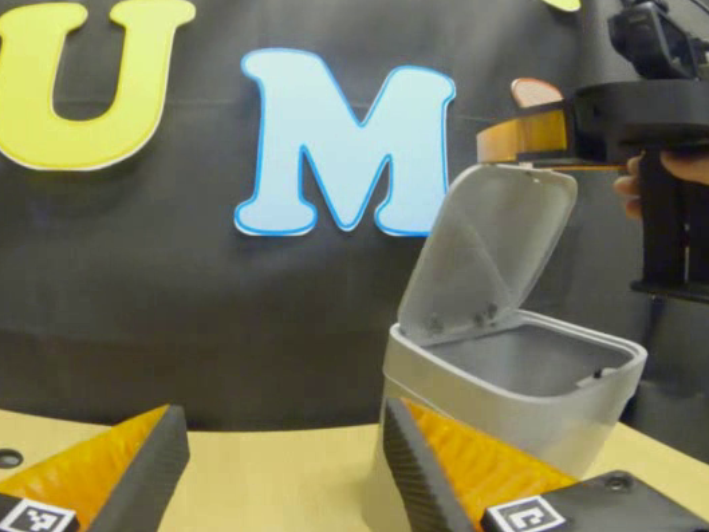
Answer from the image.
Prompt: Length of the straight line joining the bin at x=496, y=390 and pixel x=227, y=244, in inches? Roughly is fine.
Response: 19 inches.

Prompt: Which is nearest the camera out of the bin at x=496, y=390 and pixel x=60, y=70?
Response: The bin at x=496, y=390.

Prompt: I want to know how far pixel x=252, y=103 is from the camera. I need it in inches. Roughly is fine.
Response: 25 inches.

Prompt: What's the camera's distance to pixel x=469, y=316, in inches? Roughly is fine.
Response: 20 inches.

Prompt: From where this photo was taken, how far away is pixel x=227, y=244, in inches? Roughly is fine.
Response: 26 inches.

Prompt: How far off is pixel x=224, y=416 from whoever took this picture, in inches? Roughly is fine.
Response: 28 inches.

